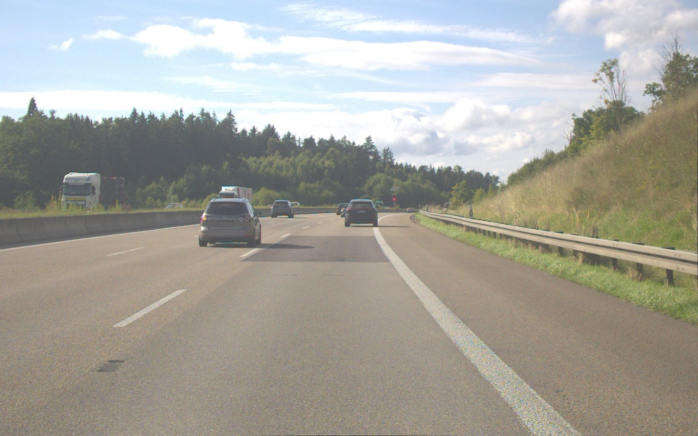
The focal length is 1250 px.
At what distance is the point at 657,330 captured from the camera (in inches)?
581

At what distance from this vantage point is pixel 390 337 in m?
13.9

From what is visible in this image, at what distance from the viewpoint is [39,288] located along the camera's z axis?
20.8 m

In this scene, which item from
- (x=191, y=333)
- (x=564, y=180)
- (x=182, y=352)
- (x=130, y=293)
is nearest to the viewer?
(x=182, y=352)

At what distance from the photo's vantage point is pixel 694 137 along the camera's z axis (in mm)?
42706

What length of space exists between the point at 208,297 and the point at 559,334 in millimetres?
6594

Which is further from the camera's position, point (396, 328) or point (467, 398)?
point (396, 328)

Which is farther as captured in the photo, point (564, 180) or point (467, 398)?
point (564, 180)

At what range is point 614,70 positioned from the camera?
201ft

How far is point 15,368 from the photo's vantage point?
11112 millimetres

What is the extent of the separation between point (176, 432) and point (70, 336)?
5.88 meters

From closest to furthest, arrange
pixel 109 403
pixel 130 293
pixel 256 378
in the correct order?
pixel 109 403 → pixel 256 378 → pixel 130 293

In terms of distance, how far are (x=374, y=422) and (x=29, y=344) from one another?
5733mm

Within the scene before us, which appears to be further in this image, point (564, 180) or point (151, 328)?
point (564, 180)

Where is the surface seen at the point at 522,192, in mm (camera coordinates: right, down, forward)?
(9007, -1076, 63862)

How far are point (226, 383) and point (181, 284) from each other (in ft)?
38.2

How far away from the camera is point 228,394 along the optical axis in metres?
9.72

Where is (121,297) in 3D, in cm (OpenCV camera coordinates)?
(-346, 128, 1918)

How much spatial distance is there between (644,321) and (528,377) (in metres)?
5.43

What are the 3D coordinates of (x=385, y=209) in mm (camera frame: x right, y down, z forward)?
(2245, -265, 71622)

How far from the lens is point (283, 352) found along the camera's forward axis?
12.4 meters

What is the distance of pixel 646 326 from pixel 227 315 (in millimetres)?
5367

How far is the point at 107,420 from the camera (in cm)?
866
